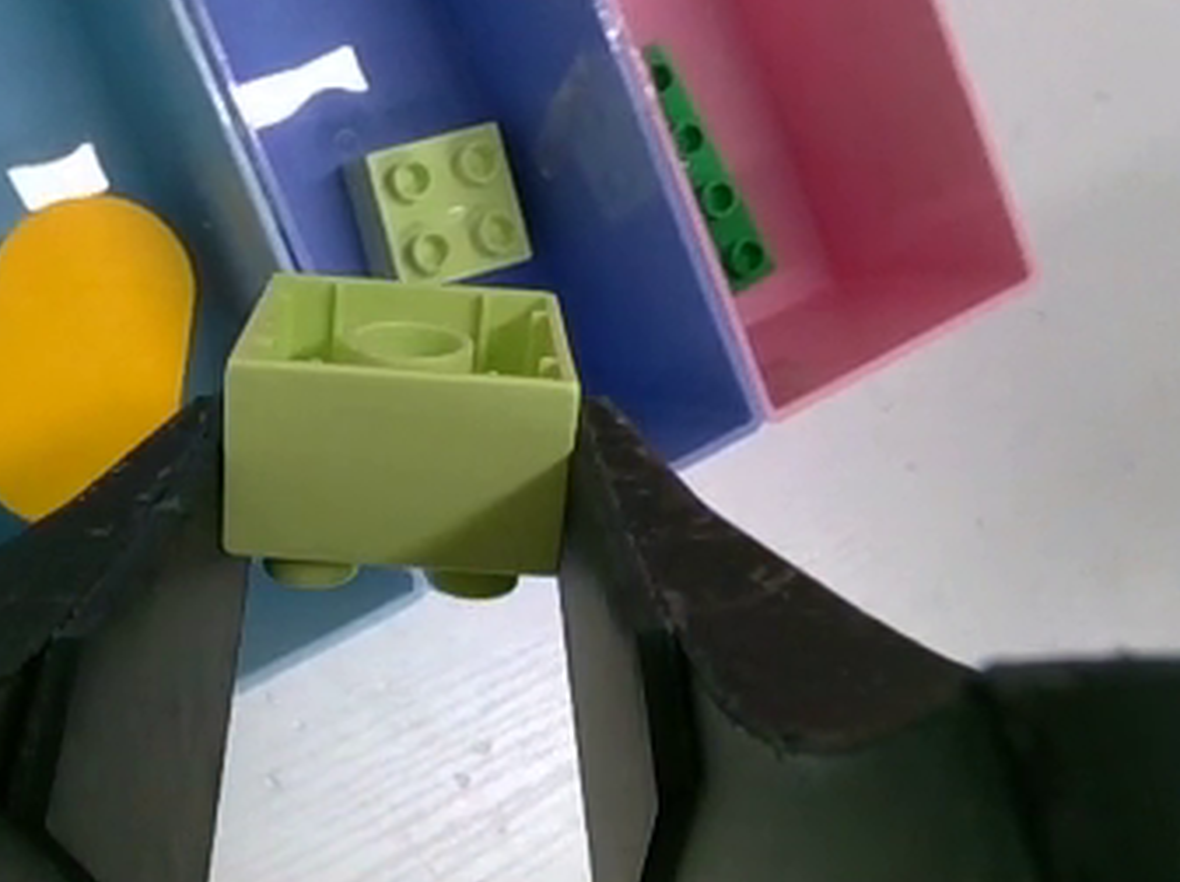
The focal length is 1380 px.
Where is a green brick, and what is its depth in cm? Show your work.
Location: (397, 414)
Edges: (225, 423), (568, 447)
Size in the image = sqrt((568 - 225)^2 + (447 - 423)^2) = 344 px
Real size ≈ 3.1 cm
Distance from the camera = focal length * real size / size in the image = 1380 * 3.1 / 344 = 12.4 cm
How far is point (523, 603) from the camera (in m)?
0.327
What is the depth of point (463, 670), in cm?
32.2
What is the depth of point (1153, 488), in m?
0.395
